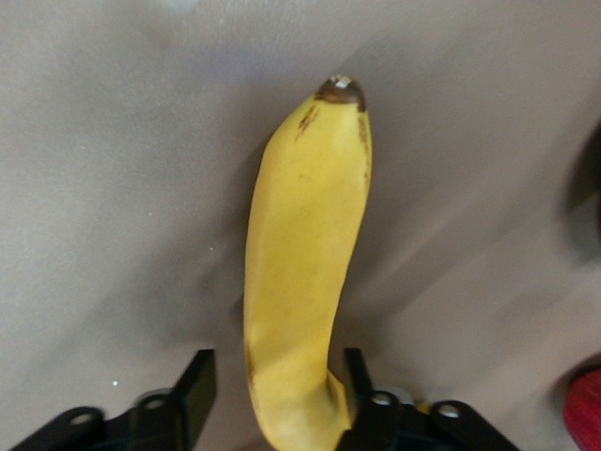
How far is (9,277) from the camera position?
138 mm

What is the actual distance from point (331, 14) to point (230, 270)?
100mm

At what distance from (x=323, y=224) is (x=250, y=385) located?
7.2 cm

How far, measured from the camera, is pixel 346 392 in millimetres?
150

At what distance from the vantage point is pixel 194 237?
0.463 ft

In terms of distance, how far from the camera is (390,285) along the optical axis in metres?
0.164

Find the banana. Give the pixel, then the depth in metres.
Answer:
[306, 262], 0.113 metres

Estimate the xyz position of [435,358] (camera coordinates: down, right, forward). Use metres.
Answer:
(0.067, 0.069, 0.189)

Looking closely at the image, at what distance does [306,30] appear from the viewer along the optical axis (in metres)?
0.116

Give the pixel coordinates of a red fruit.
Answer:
(590,413)

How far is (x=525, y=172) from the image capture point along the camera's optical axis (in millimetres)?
149

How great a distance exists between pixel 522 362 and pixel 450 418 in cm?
12.8

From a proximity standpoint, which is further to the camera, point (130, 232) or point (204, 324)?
point (204, 324)

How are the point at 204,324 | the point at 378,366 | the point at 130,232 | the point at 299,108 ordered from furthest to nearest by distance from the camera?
the point at 378,366, the point at 204,324, the point at 130,232, the point at 299,108

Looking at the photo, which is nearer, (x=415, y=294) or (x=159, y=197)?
(x=159, y=197)

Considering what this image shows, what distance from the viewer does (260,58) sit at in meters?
0.117

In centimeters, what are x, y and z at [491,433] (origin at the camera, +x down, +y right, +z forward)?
(5.4, 5.0, 9.6)

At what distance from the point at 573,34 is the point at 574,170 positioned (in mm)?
53

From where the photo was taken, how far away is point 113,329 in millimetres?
154
